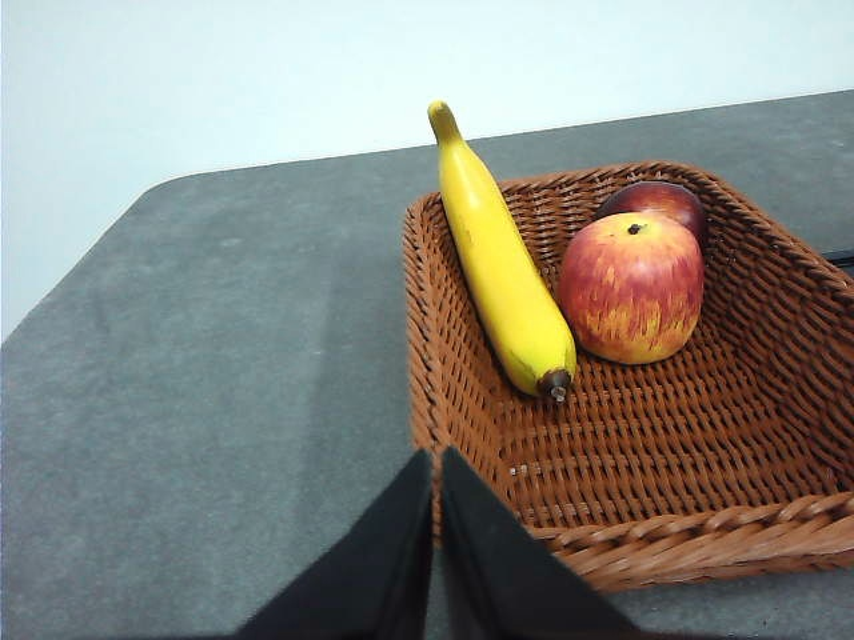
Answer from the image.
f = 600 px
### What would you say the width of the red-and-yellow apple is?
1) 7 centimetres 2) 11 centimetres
1) 7 centimetres

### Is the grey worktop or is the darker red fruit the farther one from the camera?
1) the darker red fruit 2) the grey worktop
2) the grey worktop

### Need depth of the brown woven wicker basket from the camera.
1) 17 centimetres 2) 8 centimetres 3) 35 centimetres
1) 17 centimetres

